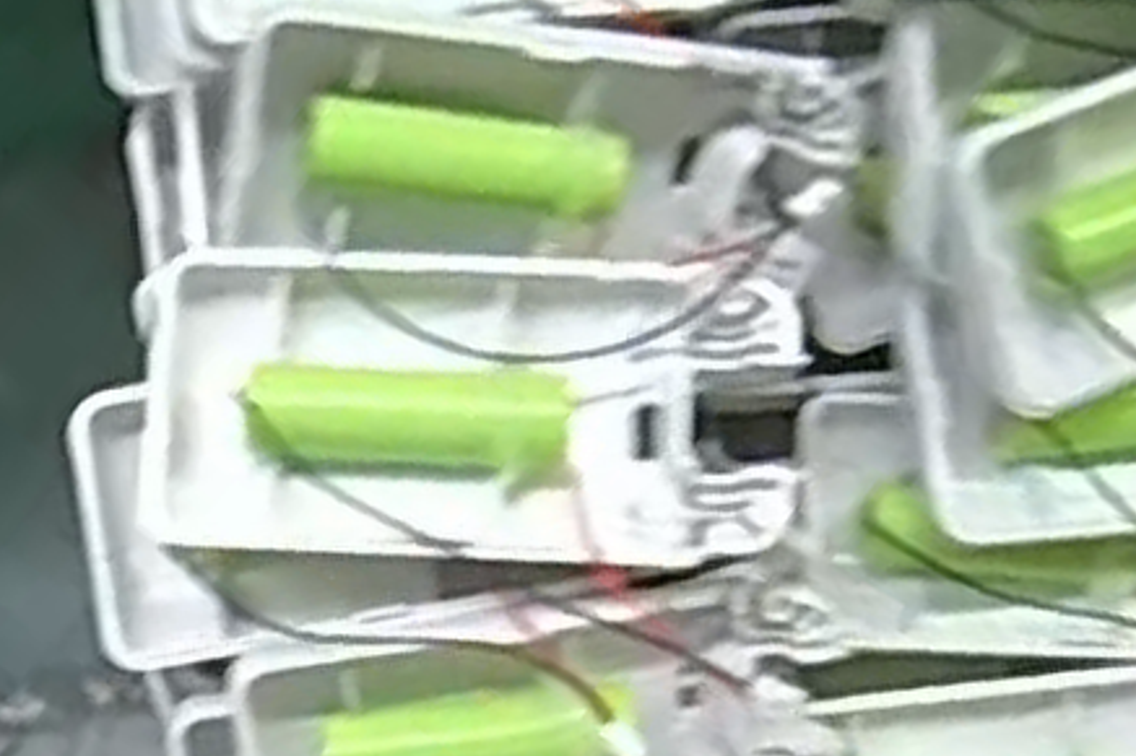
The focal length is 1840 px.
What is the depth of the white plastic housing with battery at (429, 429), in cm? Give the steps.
Opposite edges: (142, 446), (795, 473)
Physical size: about 9.8 cm
Size in pixels = sqrt((795 - 142)^2 + (473 - 446)^2) = 654 px
Depth = focal length * physical size / size in pixels = 1840 * 9.8 / 654 = 27.6 cm
